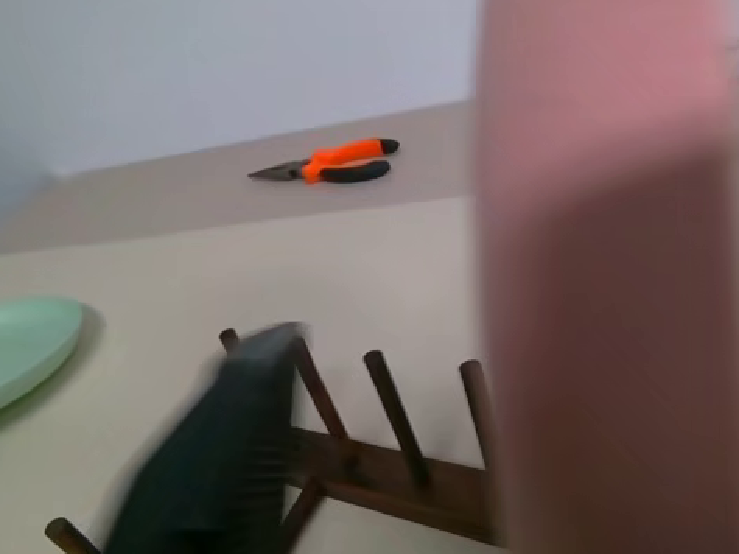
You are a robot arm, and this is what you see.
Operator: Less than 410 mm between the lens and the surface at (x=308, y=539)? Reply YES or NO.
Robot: YES
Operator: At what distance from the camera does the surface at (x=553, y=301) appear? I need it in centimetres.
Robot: The camera is 9.5 cm from the surface at (x=553, y=301).
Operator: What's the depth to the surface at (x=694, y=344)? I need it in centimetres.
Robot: It's 8.7 cm away.
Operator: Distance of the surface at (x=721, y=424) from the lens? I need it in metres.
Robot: Estimated at 0.079 m.
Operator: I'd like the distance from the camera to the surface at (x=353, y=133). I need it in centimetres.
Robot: Depth: 65.1 cm.
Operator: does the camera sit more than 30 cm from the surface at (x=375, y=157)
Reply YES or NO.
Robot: YES
